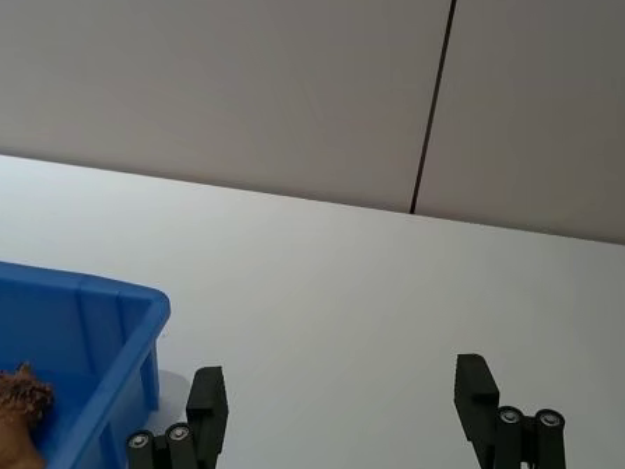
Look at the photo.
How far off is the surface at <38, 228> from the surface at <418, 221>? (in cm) It comes to 33.5 cm.
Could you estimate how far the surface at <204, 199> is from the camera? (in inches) About 20.7 in from the camera.
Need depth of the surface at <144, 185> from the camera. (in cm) The surface at <144, 185> sits about 53.9 cm away.
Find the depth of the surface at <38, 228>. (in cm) 46.5 cm from the camera.
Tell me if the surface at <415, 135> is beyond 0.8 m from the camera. nope
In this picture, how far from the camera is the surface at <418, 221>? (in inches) I'd estimate 20.5 in.
